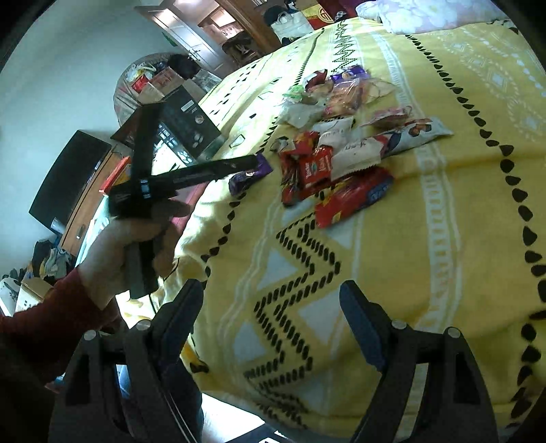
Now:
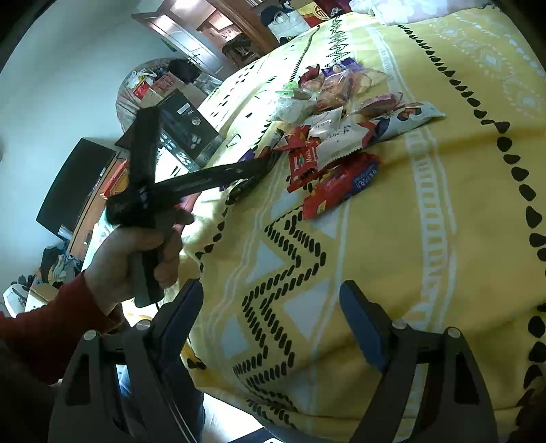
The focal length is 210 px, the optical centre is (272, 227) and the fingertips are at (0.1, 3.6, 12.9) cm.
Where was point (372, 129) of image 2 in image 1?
[385, 144]
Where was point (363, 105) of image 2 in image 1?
[375, 118]
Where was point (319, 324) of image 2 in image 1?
[335, 330]
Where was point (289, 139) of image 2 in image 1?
[298, 145]
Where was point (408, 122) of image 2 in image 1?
[418, 138]
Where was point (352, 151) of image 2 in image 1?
[369, 166]
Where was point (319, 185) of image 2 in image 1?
[333, 195]
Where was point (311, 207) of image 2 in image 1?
[324, 216]
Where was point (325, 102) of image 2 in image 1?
[334, 109]
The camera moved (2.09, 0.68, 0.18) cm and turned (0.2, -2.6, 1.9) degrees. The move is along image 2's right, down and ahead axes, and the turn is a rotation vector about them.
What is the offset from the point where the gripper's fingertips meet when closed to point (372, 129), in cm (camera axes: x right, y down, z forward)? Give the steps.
Same point in image 1: (385, 144)
Lens distortion: too large to triangulate
Depth ≈ 15.0 cm
Right of the camera ≈ 8.5 cm
Down from the camera ≈ -8.3 cm
Offset = (right, down, depth) - fingertips = (8.5, -8.3, 15.0) - (0.1, 3.6, 12.9) = (8.4, -11.9, 2.1) cm
Would the fingertips close on that exact spot? no
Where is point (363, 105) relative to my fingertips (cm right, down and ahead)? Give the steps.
Same point in image 1: (375, 118)
Lens distortion: too large to triangulate
Depth ≈ 19.2 cm
Right of the camera ≈ 10.3 cm
Down from the camera ≈ -13.7 cm
Offset = (right, down, depth) - fingertips = (10.3, -13.7, 19.2) - (0.1, 3.6, 12.9) = (10.2, -17.3, 6.3) cm
Would the fingertips close on that exact spot? no
